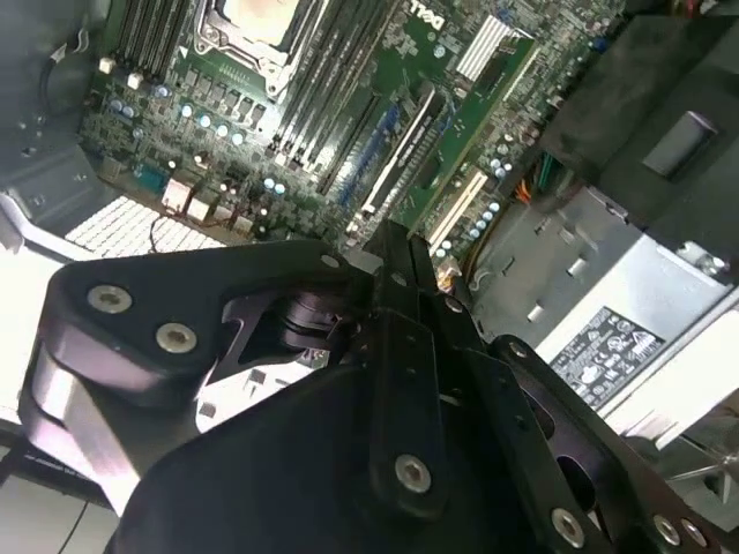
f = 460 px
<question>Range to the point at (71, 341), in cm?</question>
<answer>Maybe 6.8 centimeters.</answer>
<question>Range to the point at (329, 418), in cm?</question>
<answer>Maybe 7.5 centimeters.</answer>
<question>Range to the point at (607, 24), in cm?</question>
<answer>Maybe 31.0 centimeters.</answer>
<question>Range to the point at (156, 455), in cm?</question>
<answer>Maybe 6.6 centimeters.</answer>
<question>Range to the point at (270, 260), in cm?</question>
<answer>Maybe 10.3 centimeters.</answer>
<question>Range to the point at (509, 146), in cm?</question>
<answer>Maybe 35.8 centimeters.</answer>
